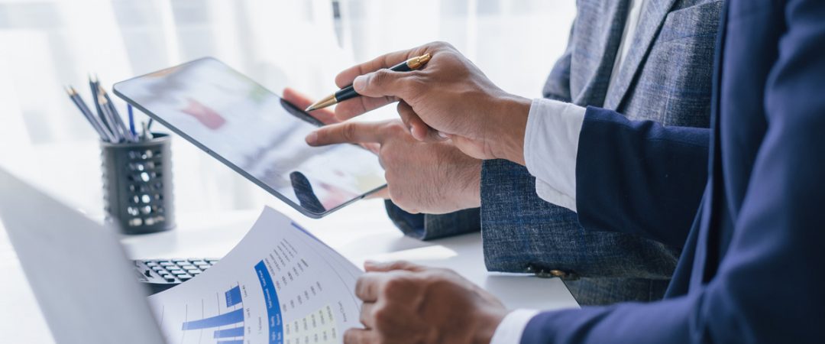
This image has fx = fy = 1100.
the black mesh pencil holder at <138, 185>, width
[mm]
roughly 91 millimeters
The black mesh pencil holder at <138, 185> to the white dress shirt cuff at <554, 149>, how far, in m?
roughly 0.434 meters
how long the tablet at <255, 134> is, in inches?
roughly 10.0 inches
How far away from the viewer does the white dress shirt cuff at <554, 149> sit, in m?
roughly 0.923 meters
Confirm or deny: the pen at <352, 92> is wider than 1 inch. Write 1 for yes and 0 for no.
0
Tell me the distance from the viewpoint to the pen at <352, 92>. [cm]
roughly 102.2 centimeters
